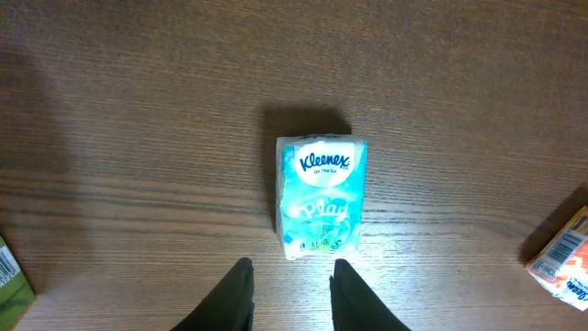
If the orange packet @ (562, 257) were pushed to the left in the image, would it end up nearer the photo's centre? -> Yes
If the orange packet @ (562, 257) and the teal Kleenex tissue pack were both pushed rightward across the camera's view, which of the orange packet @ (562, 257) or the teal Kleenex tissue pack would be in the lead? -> The orange packet
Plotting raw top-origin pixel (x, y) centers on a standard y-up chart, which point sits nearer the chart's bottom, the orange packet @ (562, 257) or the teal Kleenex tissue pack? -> The teal Kleenex tissue pack
